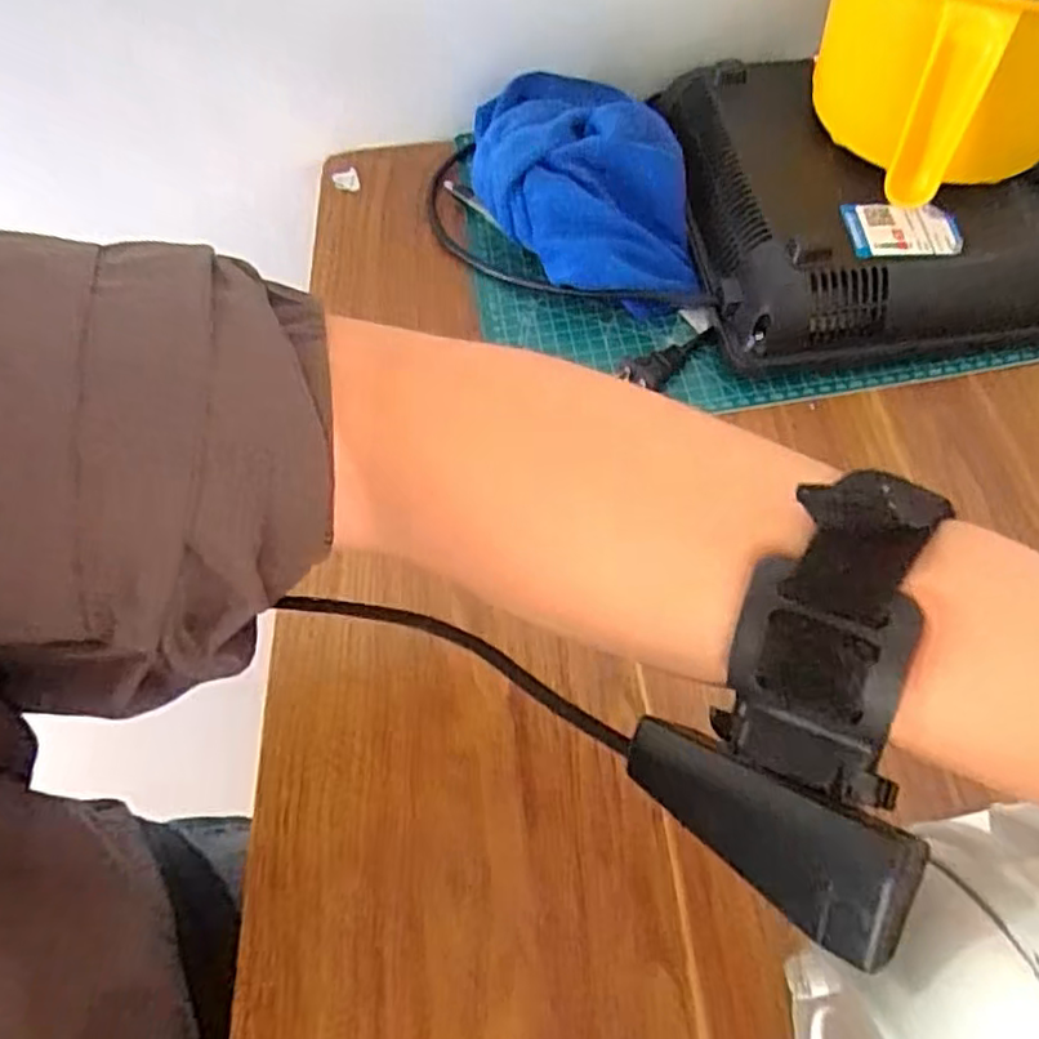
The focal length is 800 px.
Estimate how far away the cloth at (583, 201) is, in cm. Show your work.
Edges: (583, 79), (583, 290)
Real size ≈ 13.8 cm
Apparent size = 290 - 79 = 211 px
Distance = focal length · real size / apparent size = 800 · 13.8 / 211 = 52.3 cm
